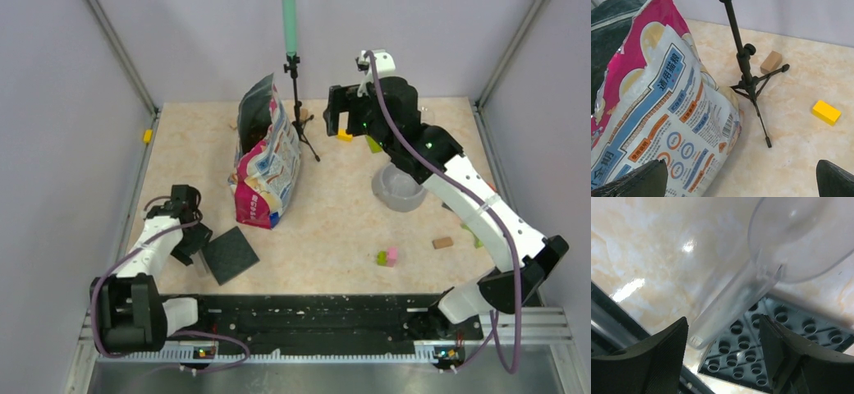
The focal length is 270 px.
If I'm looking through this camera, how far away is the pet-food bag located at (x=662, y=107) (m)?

0.319 m

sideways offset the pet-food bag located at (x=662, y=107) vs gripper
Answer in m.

left 0.095 m

